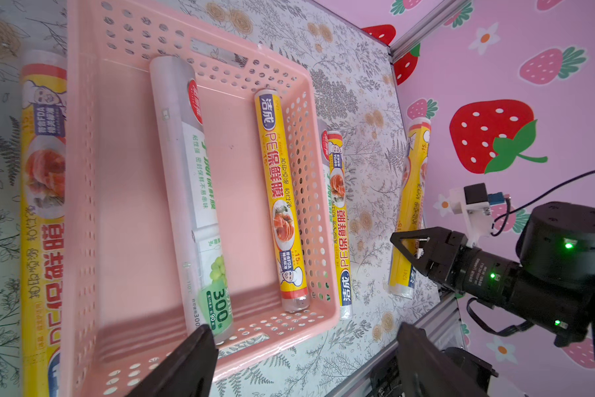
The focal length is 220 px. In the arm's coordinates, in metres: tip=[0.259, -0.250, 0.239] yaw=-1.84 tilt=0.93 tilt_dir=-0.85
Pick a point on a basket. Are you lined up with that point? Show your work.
Basket: pixel (124, 320)
Going straight down, the gripper lands at: (210, 294)
Error right in the image ≈ -0.071 m
Error up in the image ≈ -0.023 m
Image right, in the arm's axes = (cos(yaw), sin(yaw)) = (cos(-1.84), sin(-1.84)) = (-0.266, -0.964)
Image up, in the arm's axes = (-sin(yaw), cos(yaw)) = (0.964, -0.266)
Move = error right × image right + error up × image up = -0.071 × (-0.266, -0.964) + (-0.023) × (0.964, -0.266) = (-0.003, 0.075) m
New position = tip + move = (0.259, -0.250) + (-0.003, 0.075) = (0.256, -0.175) m
Length of the move = √((-0.003)² + 0.075²) = 0.075 m
Lined up (within 0.02 m)? 0.075 ≥ 0.02, so no
